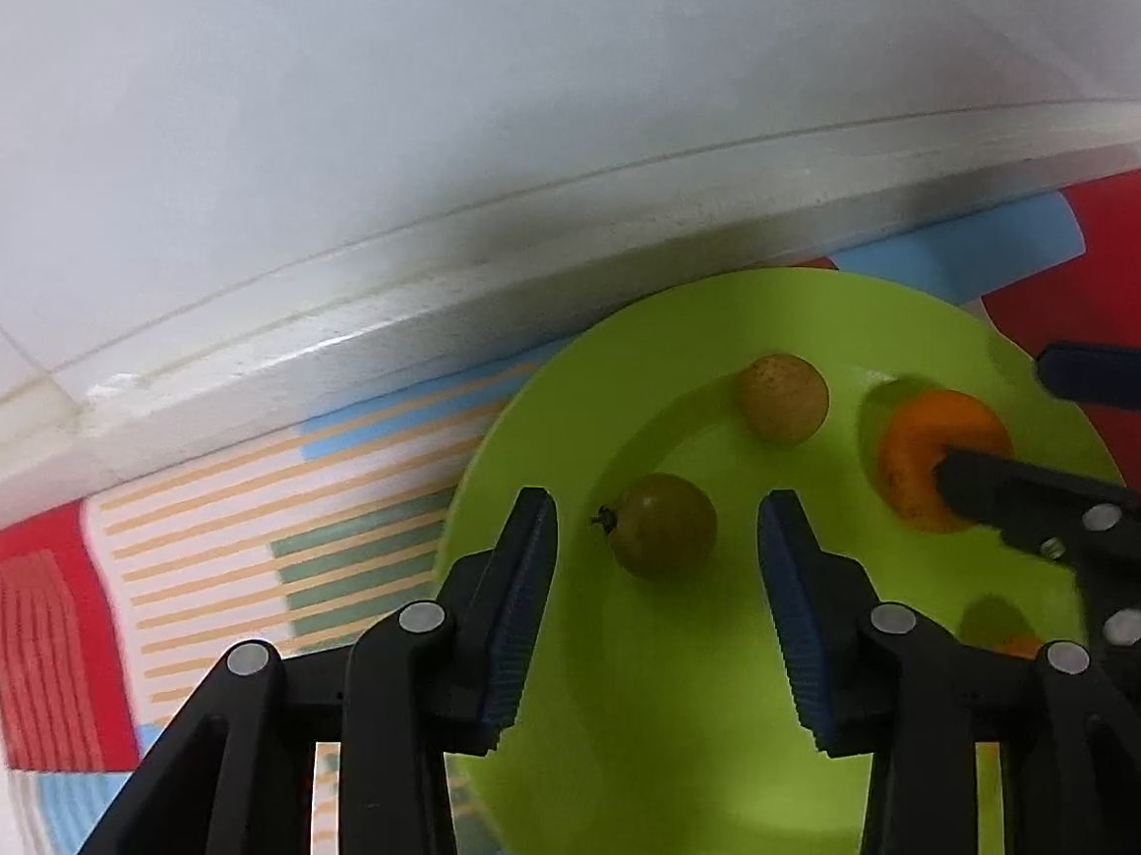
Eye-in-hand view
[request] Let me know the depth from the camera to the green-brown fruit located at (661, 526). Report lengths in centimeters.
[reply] 14
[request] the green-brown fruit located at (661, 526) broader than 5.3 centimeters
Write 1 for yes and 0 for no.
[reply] 0
